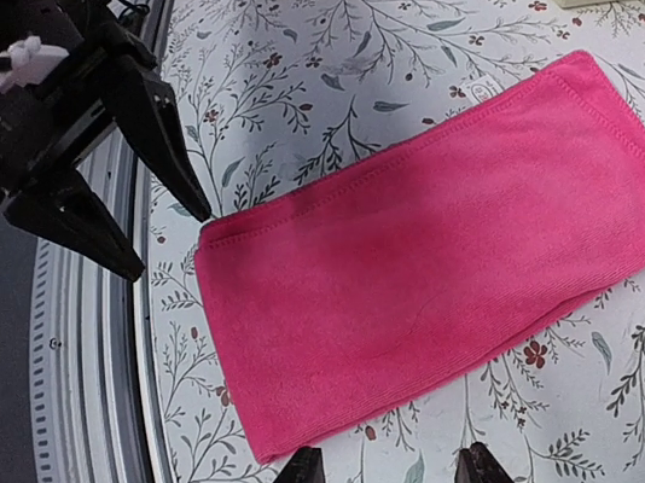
Moving the small white tag horizontally to reach the pink towel seen at (360, 290): right or left?
A. left
B. right
A
Can you tell me whether moving the gripper 52 cm forward would bring its fingertips beyond the small white tag?
A. Yes
B. No
A
In the camera frame, which vertical direction should the end effector take to reach the small white tag: down or up?
A. up
B. down
A
Would the fingertips overshoot the level of the pink towel seen at (360, 290) were the gripper moved 20 cm forward along its axis?
A. No
B. Yes
B
